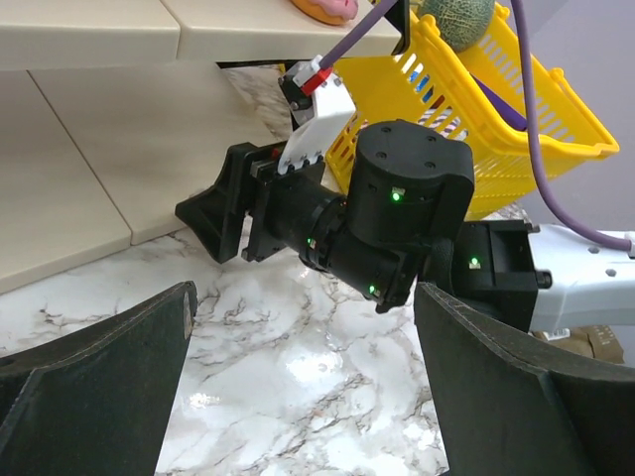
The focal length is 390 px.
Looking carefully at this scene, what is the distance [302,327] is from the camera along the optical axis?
419 mm

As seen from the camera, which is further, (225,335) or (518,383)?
(225,335)

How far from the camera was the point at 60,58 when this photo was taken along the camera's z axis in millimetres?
161

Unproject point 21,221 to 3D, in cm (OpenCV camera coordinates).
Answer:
(-24.2, -1.7, 31.2)

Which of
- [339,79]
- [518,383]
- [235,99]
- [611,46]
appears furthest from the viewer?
[611,46]

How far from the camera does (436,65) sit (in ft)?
1.26

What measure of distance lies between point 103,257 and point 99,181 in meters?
0.07

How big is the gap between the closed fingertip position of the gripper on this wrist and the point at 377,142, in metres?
0.11

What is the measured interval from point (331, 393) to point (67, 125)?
0.38 metres

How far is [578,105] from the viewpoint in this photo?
21.58 inches

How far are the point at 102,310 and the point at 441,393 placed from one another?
309mm

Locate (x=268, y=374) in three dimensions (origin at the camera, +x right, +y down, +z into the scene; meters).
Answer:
(-0.050, 0.127, 0.374)

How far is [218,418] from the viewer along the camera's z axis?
0.33 metres

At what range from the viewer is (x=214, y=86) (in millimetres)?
515

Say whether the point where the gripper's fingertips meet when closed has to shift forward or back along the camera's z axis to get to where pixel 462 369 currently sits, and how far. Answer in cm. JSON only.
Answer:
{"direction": "back", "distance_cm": 5.0}

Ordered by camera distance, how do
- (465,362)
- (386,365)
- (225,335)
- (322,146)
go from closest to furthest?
(465,362)
(322,146)
(225,335)
(386,365)

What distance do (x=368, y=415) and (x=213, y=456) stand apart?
0.537 ft

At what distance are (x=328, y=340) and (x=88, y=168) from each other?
0.30 metres

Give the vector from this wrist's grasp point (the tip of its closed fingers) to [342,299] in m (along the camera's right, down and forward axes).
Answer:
(0.034, 0.050, 0.317)

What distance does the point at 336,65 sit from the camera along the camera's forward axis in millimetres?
522

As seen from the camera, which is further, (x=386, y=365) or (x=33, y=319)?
(x=386, y=365)

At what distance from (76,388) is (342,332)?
1.241ft

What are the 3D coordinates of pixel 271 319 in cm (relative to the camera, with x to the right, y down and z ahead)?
(-5.1, 8.0, 40.6)

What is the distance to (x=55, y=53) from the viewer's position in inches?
6.24

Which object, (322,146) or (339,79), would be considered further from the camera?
(322,146)

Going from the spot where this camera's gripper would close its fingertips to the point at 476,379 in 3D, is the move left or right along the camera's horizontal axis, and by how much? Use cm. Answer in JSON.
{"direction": "right", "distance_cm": 4.3}

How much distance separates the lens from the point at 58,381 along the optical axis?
0.238 feet
